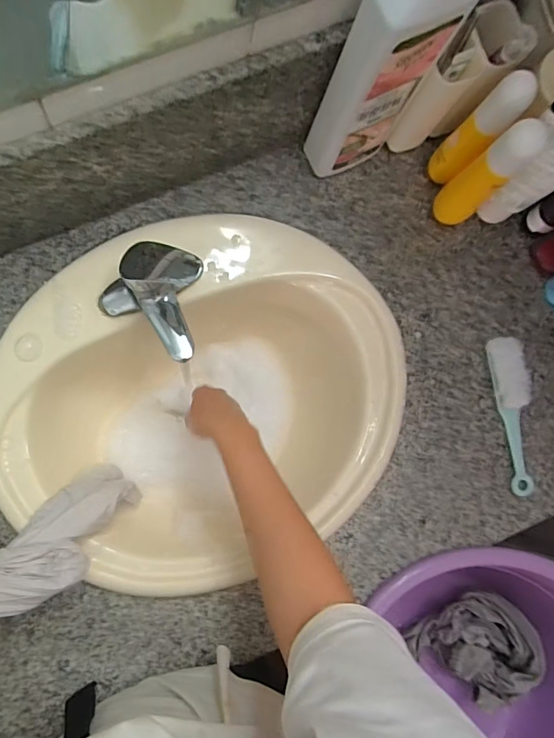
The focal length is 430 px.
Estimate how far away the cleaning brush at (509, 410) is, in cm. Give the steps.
Edge pixels: (502, 337), (531, 494)
Real size parallel to the image plane ≈ 20.8 cm
Size in the image = sqrt((531 - 502)^2 + (494 - 337)^2) = 160 px
Distance = focal length * real size / size in the image = 430 * 20.8 / 160 = 55.9 cm
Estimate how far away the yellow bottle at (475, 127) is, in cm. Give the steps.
Edge pixels: (533, 74), (431, 182)
Real size parallel to the image plane ≈ 17.5 cm
Size in the image = sqrt((533 - 431)^2 + (182 - 74)^2) = 149 px
Distance = focal length * real size / size in the image = 430 * 17.5 / 149 = 50.5 cm
